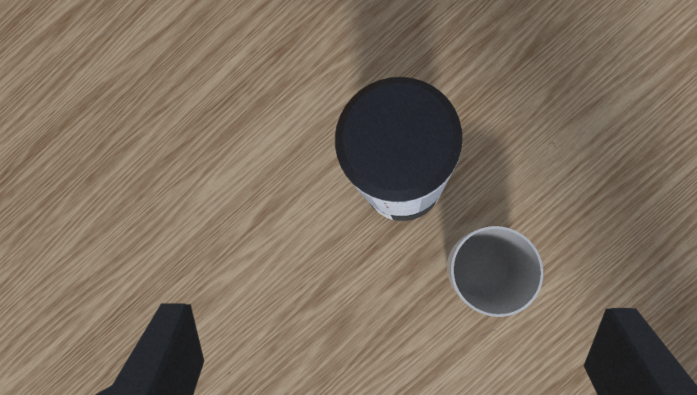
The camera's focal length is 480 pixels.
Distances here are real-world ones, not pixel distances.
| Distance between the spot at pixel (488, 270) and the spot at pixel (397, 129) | 6.1 inches |
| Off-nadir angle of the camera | 10 degrees |
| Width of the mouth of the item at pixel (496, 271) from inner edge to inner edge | 1.7 inches |
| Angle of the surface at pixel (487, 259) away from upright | 90 degrees |
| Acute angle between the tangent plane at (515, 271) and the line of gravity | 4 degrees |
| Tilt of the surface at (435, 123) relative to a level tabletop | 0 degrees |
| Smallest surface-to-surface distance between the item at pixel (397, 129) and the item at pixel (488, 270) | 1.0 inches |
